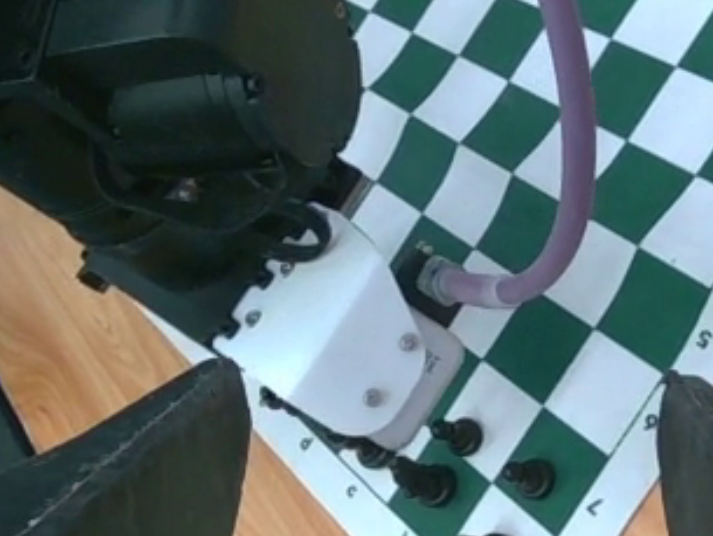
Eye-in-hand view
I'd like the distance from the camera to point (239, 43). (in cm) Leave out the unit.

23.2

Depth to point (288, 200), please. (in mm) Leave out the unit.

315

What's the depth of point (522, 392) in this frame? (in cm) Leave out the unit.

40.2

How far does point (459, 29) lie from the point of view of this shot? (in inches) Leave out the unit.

19.3

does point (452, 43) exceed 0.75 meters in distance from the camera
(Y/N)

N.

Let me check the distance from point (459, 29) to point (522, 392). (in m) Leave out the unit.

0.190

